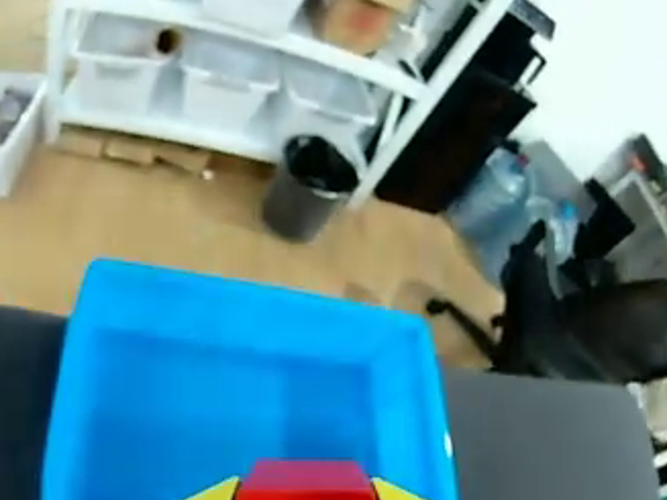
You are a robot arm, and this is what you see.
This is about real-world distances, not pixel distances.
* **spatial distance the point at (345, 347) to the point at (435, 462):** 0.106 m
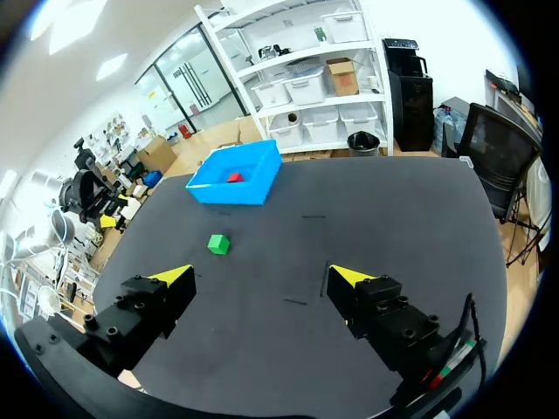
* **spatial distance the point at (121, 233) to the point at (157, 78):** 3.349 m
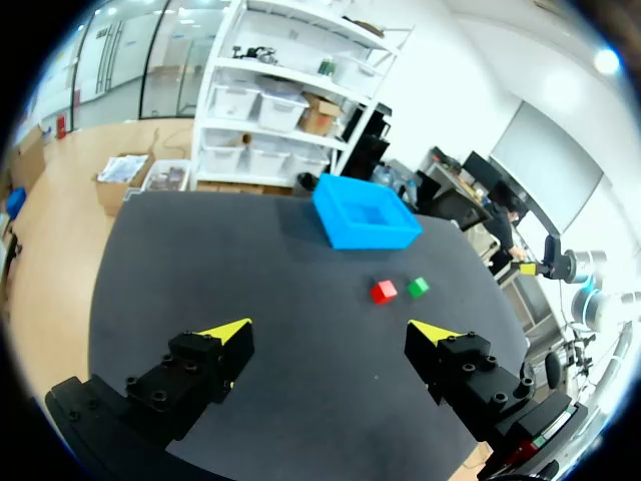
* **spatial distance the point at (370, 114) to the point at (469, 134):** 2.026 m
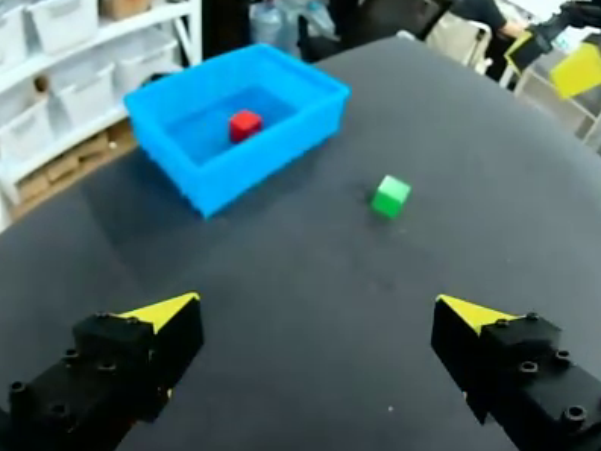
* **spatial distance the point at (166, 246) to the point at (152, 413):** 0.237 m
